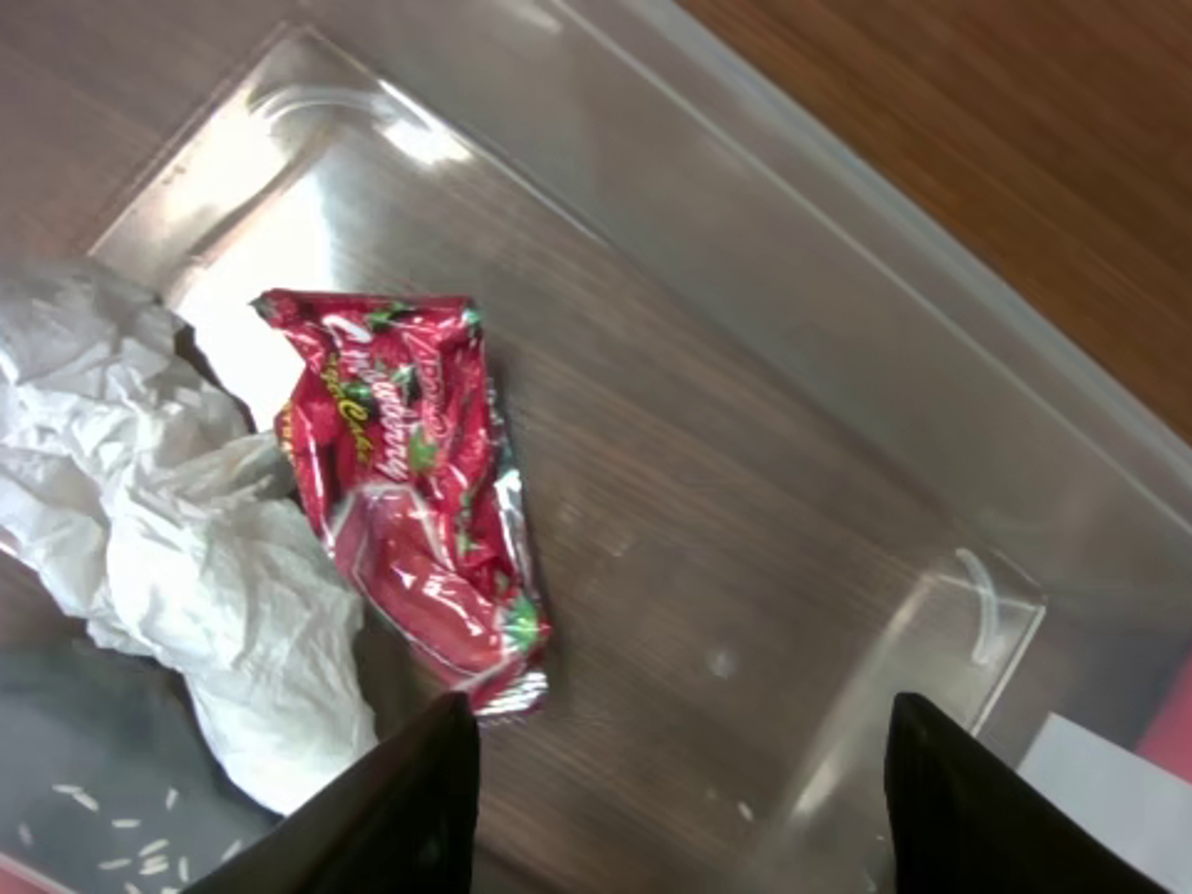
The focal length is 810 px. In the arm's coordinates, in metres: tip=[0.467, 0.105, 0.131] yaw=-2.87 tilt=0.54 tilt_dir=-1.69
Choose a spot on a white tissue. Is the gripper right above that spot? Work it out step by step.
White tissue: pixel (100, 455)
Spot straight below the gripper: (576, 584)
Offset right in the image ≈ -0.110 m
Offset up in the image ≈ 0.035 m
Image right, in the arm's axes = (cos(yaw), sin(yaw)) = (cos(-2.87), sin(-2.87)) = (-0.963, -0.268)
Image up, in the arm's axes = (-sin(yaw), cos(yaw)) = (0.268, -0.963)
Move = offset right × image right + offset up × image up = -0.110 × (-0.963, -0.268) + 0.035 × (0.268, -0.963) = (0.115, -0.004) m
New position = tip + move = (0.467, 0.105) + (0.115, -0.004) = (0.582, 0.101) m
Length of the move = √(0.115² + (-0.004)²) = 0.115 m
Lined up (within 0.02 m)? 0.115 ≥ 0.02, so no
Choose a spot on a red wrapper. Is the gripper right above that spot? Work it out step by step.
Red wrapper: pixel (393, 433)
Spot straight below the gripper: (576, 584)
Offset right in the image ≈ -0.049 m
Offset up in the image ≈ 0.042 m
Image right, in the arm's axes = (cos(yaw), sin(yaw)) = (cos(-2.87), sin(-2.87)) = (-0.963, -0.268)
Image up, in the arm's axes = (-sin(yaw), cos(yaw)) = (0.268, -0.963)
Move = offset right × image right + offset up × image up = -0.049 × (-0.963, -0.268) + 0.042 × (0.268, -0.963) = (0.058, -0.027) m
New position = tip + move = (0.467, 0.105) + (0.058, -0.027) = (0.525, 0.078) m
Length of the move = √(0.058² + (-0.027)²) = 0.064 m
Lined up (within 0.02 m)? 0.064 ≥ 0.02, so no
